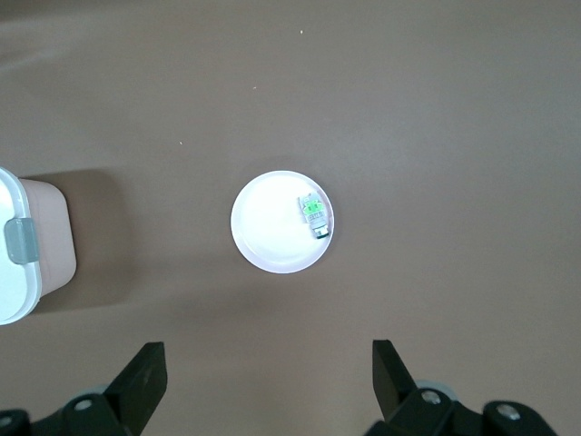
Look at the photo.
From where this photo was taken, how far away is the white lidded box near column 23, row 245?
The distance from the camera to the white lidded box near column 23, row 245 is 496 millimeters.
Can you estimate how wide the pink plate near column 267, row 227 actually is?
The pink plate near column 267, row 227 measures 185 millimeters across.
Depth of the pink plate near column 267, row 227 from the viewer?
The range from the camera to the pink plate near column 267, row 227 is 643 millimeters.
